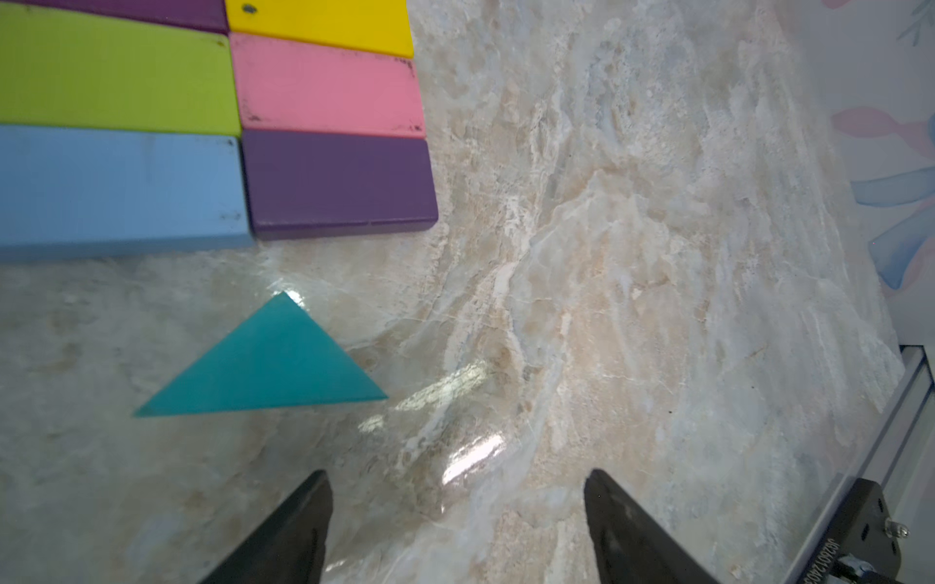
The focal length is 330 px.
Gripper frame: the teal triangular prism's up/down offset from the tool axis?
Up by 2.0 centimetres
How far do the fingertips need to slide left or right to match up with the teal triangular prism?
Left by 6.1 centimetres
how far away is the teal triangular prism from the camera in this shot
10.9 centimetres
